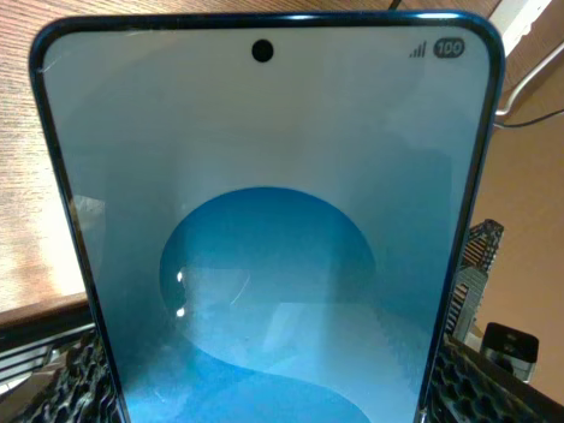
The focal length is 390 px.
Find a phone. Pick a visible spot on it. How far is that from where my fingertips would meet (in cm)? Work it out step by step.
Where the fingertips would meet: at (269, 355), depth ≈ 9.5 cm
Phone: at (266, 138), depth ≈ 6.9 cm
Forward = object depth − fingertip depth = 6.9 − 9.5 = -2.6 cm
Right of the fingertips ≈ 0.0 cm
Down from the fingertips ≈ -4.8 cm
Straight-line distance = √(forward² + right² + down²) = √((-2.6)² + 0.0² + (-4.8)²) = 5.5 cm
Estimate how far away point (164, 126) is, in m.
0.07
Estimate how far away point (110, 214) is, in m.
0.08
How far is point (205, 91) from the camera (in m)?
0.07
